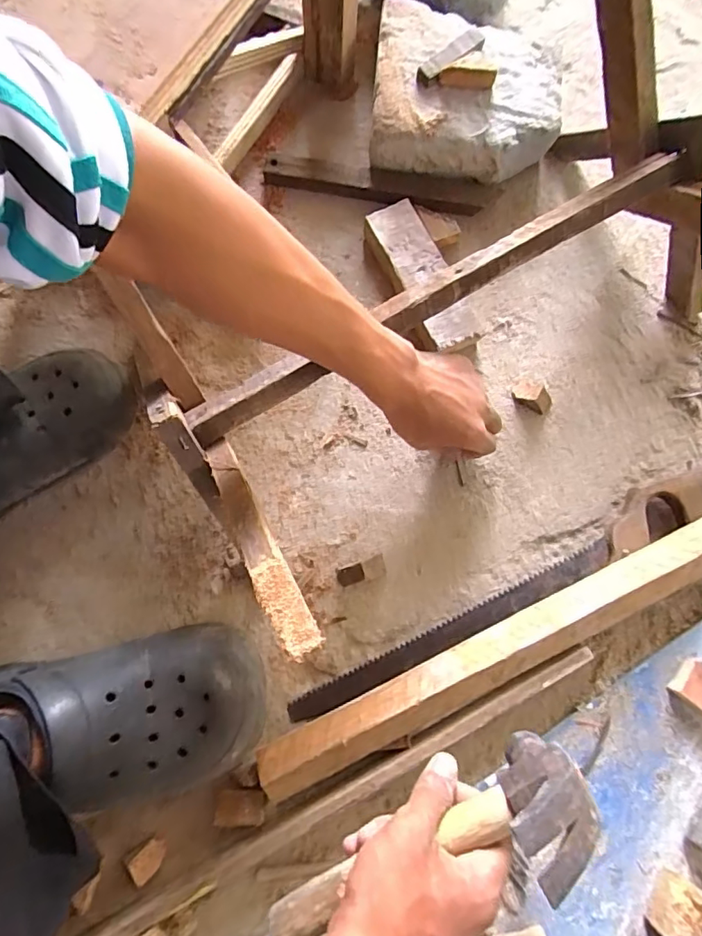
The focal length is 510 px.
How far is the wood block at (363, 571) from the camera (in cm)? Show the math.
Edge pixels: (336, 581), (385, 564)
Real span: about 4.6 cm
Span in the image = sqrt((385 - 336)^2 + (581 - 564)^2) = 52 px
Depth = focal length * real span / span in the image = 510 * 4.6 / 52 = 45.1 cm
